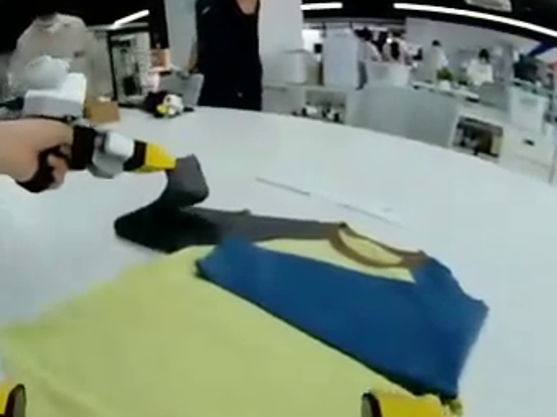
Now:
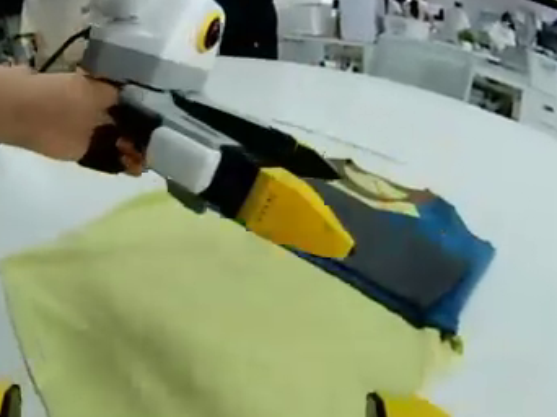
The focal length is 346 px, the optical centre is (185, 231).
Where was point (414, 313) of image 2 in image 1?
[409, 379]
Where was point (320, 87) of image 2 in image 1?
[311, 143]
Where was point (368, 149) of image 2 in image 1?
[360, 209]
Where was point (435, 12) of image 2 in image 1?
[414, 52]
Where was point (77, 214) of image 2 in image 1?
[70, 279]
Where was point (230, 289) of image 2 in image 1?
[229, 363]
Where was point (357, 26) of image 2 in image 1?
[339, 72]
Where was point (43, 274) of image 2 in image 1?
[38, 343]
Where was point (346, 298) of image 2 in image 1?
[342, 369]
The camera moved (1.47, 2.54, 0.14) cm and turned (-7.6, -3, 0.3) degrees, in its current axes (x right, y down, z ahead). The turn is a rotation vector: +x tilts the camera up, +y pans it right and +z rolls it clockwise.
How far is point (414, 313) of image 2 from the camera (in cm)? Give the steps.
In image 1: (409, 379)
Lens distortion: too large to triangulate
Estimated depth ≈ 21.5 cm
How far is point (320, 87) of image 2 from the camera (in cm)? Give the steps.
In image 1: (311, 143)
Lens distortion: too large to triangulate
Estimated depth ≈ 80.7 cm
